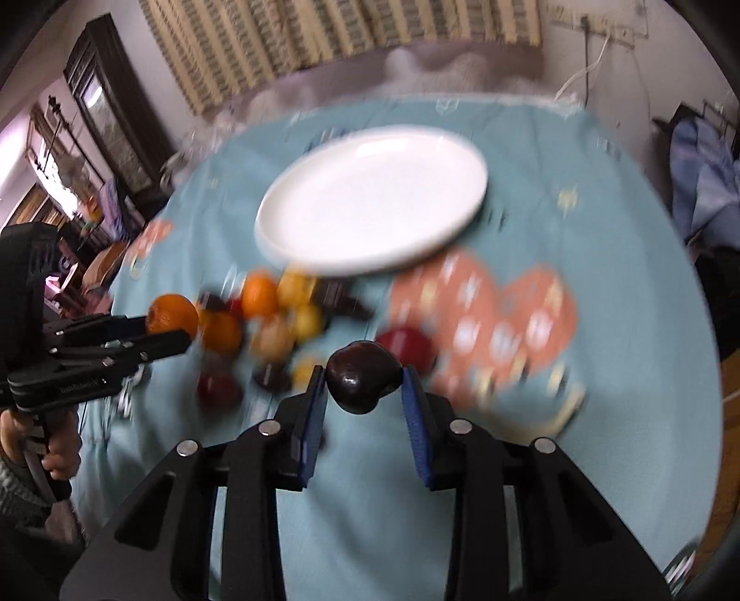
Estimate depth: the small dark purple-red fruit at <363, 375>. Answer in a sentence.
The z-distance from the camera to the small dark purple-red fruit at <363, 375> is 0.119 meters.
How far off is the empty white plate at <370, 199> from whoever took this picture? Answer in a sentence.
In this image, the depth of the empty white plate at <370, 199> is roughly 0.309 meters.
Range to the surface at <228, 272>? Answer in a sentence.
The distance from the camera to the surface at <228, 272> is 0.316 meters.
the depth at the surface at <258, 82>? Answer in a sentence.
The depth of the surface at <258, 82> is 0.774 meters.
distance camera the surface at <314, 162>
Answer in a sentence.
The distance between the lens and the surface at <314, 162> is 0.359 meters.
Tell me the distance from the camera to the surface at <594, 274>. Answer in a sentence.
In camera coordinates, the surface at <594, 274> has a depth of 0.181 meters.
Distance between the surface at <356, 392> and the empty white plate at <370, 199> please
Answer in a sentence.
As the crow flies, the surface at <356, 392> to the empty white plate at <370, 199> is 0.247 meters.
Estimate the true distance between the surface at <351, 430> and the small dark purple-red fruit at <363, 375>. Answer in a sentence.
A straight line from the surface at <351, 430> to the small dark purple-red fruit at <363, 375> would be 0.087 meters long.
